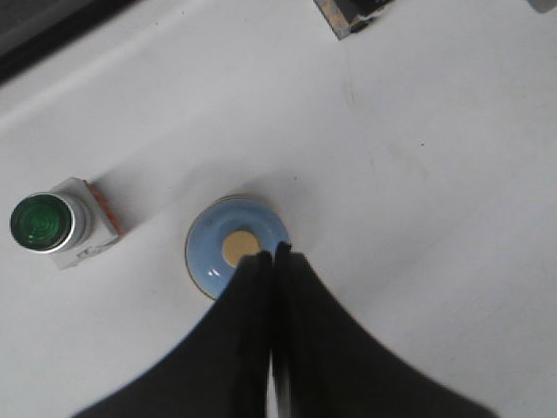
Question: Find the distance between the spot at pixel 516,237 and the camera.
Options: 55 cm | 32 cm
Answer: 32 cm

Question: The spot at pixel 196,306 vs the spot at pixel 164,364: is the first one nearer the camera?
Options: No | Yes
Answer: No

Question: quick q: the spot at pixel 210,367 under 4 cm from the cam?
Options: Yes | No
Answer: No

Question: Quick one: depth of the spot at pixel 181,197?
Options: 17 cm | 10 cm | 29 cm
Answer: 29 cm

Question: What depth does the camera see the spot at pixel 199,224 at?
Options: 27 cm | 13 cm | 53 cm
Answer: 27 cm

Question: Depth of the spot at pixel 422,231 from the viewer?
Options: 31 cm | 60 cm
Answer: 31 cm

